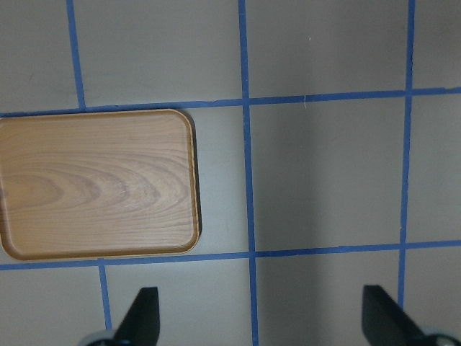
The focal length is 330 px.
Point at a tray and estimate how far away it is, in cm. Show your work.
Location: (97, 183)
Endpoints: (94, 113), (102, 257)
Size in the image = √((102 − 94)² + (257 − 113)²) = 144 px
True size ≈ 22.7 cm
Depth = focal length × true size / size in the image = 330 × 22.7 / 144 = 52.0 cm
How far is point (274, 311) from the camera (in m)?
0.55
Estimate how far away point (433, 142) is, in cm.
50.8
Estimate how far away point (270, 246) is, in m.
0.53
